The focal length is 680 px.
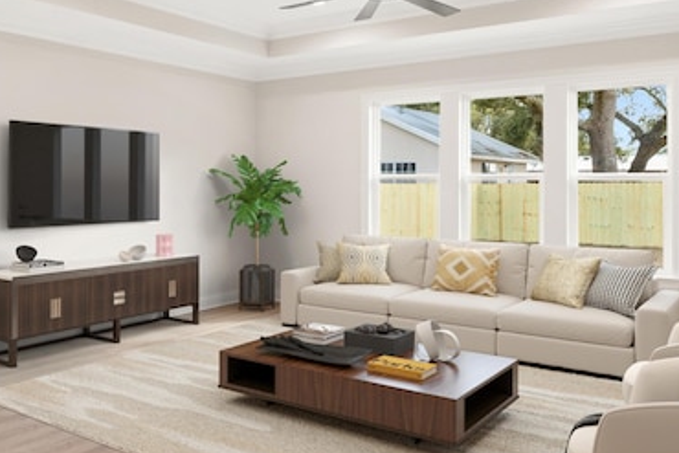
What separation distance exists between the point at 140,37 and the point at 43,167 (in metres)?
1.47

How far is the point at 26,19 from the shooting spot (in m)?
5.76

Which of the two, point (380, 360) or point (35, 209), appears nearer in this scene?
point (380, 360)

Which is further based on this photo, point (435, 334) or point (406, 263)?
point (406, 263)

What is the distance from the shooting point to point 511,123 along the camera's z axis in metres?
6.33

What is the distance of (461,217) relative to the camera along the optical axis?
6.62 m

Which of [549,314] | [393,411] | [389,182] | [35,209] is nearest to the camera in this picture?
[393,411]

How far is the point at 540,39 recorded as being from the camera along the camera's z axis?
19.3ft

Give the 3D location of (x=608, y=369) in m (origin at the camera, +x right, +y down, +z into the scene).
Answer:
(1.89, 1.00, 4.58)

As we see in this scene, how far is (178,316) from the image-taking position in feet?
23.2

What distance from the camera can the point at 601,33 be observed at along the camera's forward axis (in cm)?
555

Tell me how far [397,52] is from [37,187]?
3.44 m

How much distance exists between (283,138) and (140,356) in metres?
3.29

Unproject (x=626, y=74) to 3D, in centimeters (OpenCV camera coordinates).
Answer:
(239, -127, 555)

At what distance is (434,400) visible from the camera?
330cm

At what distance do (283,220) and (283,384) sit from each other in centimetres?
387

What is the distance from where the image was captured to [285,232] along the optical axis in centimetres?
759

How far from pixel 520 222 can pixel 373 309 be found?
65.3 inches

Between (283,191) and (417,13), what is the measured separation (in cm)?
236

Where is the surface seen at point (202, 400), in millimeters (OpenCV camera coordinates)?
(-847, 1094, 4298)

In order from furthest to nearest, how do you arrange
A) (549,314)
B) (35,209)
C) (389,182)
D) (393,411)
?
(389,182)
(35,209)
(549,314)
(393,411)

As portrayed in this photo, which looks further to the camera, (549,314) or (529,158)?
(529,158)

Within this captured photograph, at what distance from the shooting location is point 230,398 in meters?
4.32
